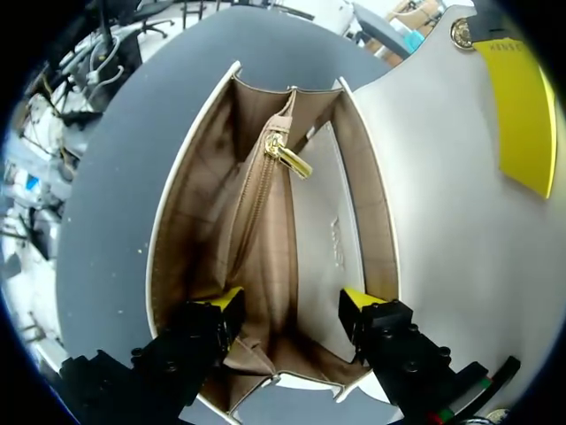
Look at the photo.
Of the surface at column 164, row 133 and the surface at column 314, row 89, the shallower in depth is the surface at column 164, row 133.
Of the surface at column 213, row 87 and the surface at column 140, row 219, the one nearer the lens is the surface at column 140, row 219.
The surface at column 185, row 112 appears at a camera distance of 6.6in.
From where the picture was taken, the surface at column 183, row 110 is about 6.5in away.
